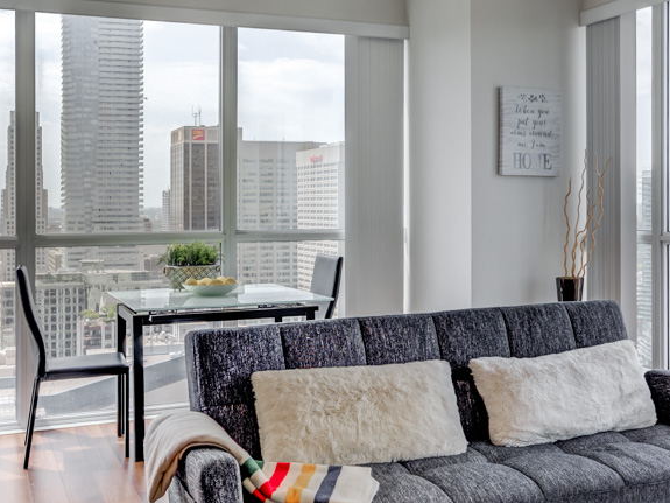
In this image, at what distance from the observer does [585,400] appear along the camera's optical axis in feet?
10.1

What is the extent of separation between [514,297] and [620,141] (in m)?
1.08

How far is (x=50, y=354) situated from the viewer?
4.74m

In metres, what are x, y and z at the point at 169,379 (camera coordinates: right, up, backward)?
(-0.99, -0.76, -5.11)

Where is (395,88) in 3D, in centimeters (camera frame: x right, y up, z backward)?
(39, 106, -544)

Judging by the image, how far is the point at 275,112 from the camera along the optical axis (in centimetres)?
526

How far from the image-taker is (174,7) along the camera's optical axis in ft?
16.0

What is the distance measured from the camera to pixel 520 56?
484 cm

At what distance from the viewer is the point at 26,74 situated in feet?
15.2

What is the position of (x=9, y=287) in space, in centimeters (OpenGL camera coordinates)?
(-179, -19, -468)

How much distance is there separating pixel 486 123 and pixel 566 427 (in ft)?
7.28

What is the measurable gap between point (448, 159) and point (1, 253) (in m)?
2.58

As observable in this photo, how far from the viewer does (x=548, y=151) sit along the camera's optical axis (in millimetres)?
4907

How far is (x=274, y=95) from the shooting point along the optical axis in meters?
5.25

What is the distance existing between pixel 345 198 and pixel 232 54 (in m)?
1.15

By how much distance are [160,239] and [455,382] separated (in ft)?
8.16

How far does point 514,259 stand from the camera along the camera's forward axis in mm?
4870

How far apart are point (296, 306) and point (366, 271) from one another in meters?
1.34
